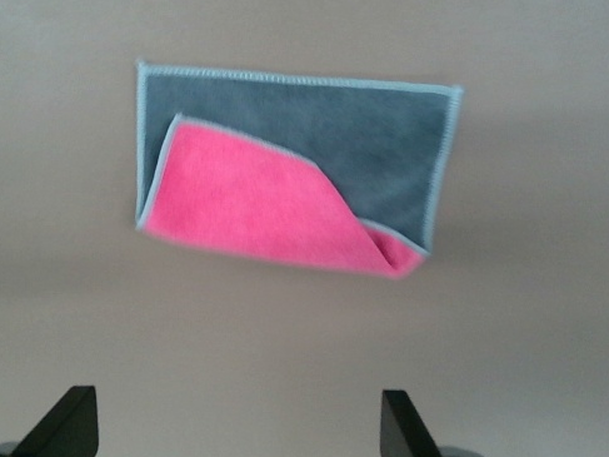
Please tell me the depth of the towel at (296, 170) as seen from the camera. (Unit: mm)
I'd say 377mm.

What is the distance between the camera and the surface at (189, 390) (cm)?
About 44cm from the camera.

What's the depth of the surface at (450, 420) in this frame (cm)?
48cm or so.

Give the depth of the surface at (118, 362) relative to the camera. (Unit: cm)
The depth is 42cm.

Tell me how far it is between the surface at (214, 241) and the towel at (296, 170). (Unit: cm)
roughly 9cm

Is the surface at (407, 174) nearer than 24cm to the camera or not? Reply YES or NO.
NO

